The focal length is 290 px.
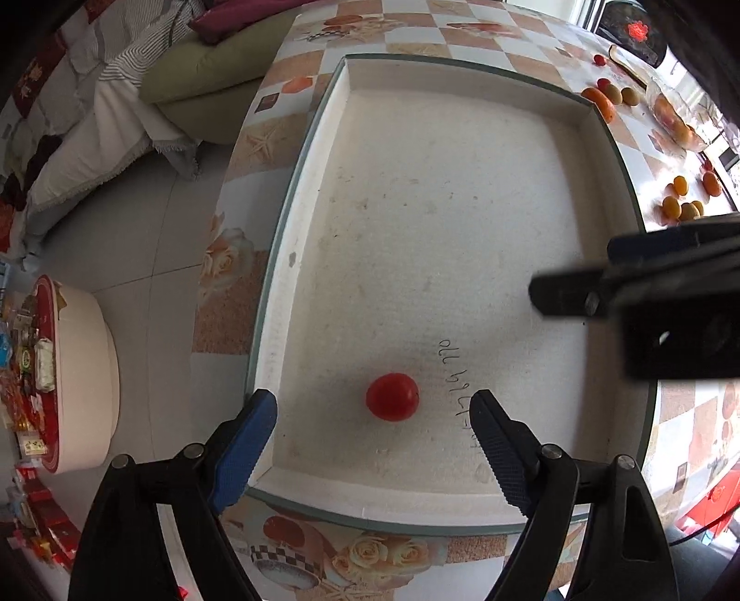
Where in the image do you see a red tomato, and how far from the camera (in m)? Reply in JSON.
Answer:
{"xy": [392, 396], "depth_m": 0.127}

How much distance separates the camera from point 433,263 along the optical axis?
14.9 cm

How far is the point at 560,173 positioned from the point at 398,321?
161 millimetres

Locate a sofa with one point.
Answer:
(194, 79)

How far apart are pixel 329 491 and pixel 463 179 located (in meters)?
0.193

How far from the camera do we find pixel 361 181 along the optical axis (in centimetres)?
16.3

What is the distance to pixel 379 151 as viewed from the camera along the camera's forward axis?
16.7 cm

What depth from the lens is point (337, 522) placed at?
10.5cm

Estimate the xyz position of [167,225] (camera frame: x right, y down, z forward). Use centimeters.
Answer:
(-81.3, -35.5, 87.7)

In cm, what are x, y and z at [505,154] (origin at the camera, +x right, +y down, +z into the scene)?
(9.2, -11.2, 15.9)

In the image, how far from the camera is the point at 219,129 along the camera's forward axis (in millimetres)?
671

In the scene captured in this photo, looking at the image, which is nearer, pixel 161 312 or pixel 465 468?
pixel 465 468

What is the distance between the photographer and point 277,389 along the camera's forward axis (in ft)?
0.473

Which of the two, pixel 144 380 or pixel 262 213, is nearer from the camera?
pixel 262 213

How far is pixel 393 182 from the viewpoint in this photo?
16.1cm

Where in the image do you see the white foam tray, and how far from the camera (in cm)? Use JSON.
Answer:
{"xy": [296, 241], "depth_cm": 14.4}

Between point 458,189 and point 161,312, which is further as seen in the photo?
point 161,312

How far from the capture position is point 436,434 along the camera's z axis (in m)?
0.133

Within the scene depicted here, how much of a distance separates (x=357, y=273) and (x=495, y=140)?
0.140 metres
